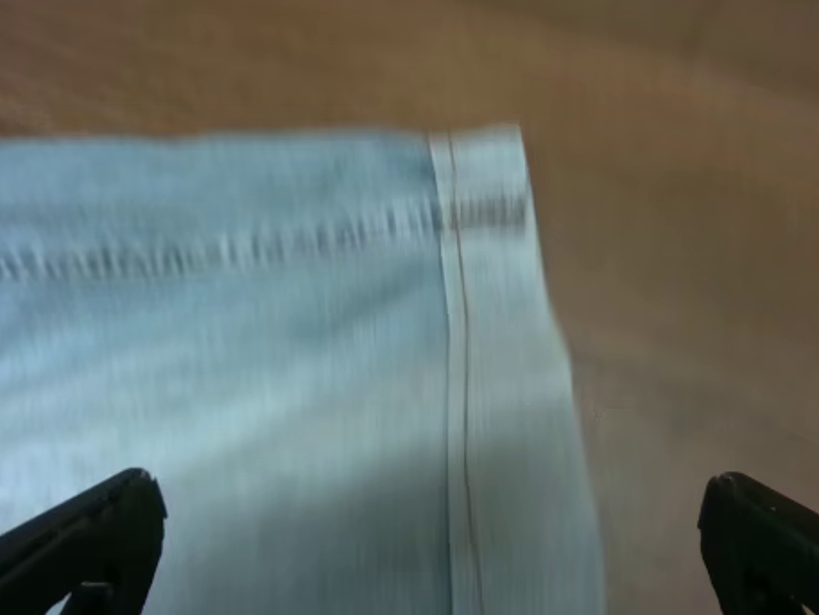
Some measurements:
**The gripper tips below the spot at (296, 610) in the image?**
No

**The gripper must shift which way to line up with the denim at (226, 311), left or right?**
Left

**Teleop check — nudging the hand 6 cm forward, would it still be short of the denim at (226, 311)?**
Yes

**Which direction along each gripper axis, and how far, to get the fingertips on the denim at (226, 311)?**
Left 7.9 cm; down 2.9 cm; forward 12.7 cm

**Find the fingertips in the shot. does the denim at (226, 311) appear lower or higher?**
Higher

